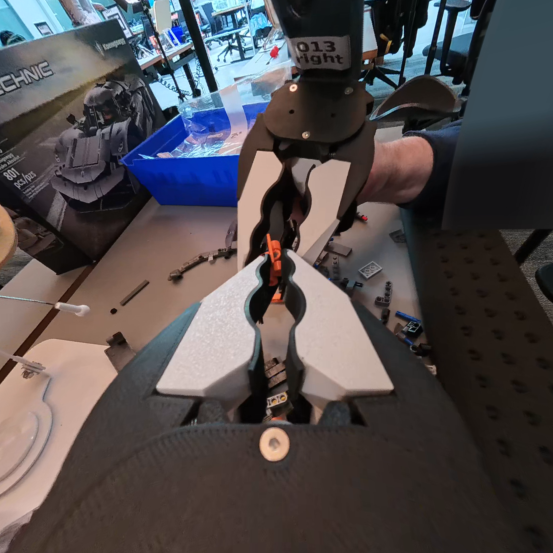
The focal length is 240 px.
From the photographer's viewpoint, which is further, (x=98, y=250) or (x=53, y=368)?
(x=98, y=250)

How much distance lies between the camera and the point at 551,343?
0.196 metres

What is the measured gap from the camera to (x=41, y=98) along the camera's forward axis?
344 millimetres

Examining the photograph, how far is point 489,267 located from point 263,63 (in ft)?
5.737

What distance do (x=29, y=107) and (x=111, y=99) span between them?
0.150m

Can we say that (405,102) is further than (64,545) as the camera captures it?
Yes

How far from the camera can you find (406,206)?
0.304 m

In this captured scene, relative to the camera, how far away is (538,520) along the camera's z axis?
0.460ft

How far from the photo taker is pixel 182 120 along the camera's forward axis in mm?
538

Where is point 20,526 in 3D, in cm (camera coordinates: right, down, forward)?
(-20.4, 19.9, 18.9)

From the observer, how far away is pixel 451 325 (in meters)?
0.219

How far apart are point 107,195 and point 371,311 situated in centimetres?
49.3

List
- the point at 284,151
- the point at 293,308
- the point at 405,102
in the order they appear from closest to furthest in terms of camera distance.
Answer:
1. the point at 293,308
2. the point at 284,151
3. the point at 405,102

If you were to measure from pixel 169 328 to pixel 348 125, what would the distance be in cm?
16.6

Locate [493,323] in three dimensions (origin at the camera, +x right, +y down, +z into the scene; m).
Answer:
(0.195, 0.043, 0.214)

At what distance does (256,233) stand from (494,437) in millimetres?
221

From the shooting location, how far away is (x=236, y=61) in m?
4.392

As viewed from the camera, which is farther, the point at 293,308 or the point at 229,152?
the point at 229,152

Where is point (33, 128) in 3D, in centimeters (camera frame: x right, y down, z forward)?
(-34.0, -20.7, 33.6)

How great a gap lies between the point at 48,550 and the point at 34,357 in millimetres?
402

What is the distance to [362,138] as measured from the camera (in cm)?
16.2

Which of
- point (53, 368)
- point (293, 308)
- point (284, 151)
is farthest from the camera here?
point (53, 368)

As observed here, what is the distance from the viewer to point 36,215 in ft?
1.139
